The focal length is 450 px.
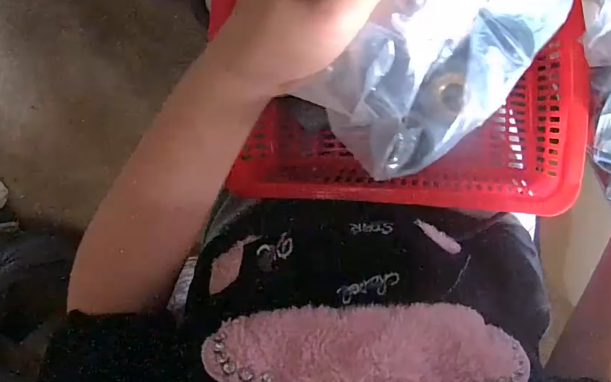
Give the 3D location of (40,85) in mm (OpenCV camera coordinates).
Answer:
(-661, -305, 992)

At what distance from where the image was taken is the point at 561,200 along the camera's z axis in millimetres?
290

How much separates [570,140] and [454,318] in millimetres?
163

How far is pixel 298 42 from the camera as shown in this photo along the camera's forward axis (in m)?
0.175

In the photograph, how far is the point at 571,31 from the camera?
0.269 meters

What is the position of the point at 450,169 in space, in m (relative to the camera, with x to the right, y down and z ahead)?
(0.119, -0.021, 0.361)

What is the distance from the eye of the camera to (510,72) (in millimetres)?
200

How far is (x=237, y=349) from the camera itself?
207 millimetres

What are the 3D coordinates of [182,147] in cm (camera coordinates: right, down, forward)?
(-6.8, -2.6, 24.7)

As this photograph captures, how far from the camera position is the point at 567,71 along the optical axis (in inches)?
10.98

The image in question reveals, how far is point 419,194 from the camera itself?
337mm

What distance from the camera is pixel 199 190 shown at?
268mm

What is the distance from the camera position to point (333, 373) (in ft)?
0.647

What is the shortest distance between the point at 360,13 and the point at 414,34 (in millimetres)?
28
